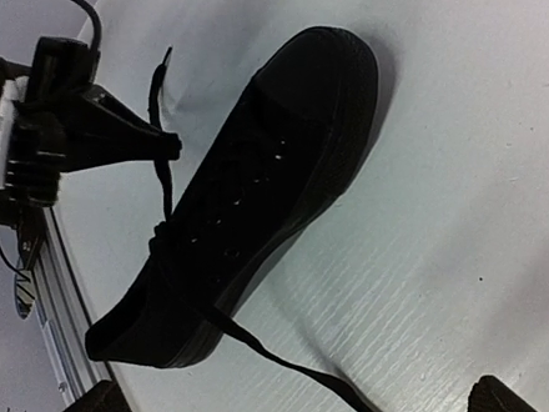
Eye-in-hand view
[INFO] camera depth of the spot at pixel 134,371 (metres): 0.338
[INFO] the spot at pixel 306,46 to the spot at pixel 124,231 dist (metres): 0.247
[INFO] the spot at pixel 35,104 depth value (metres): 0.221
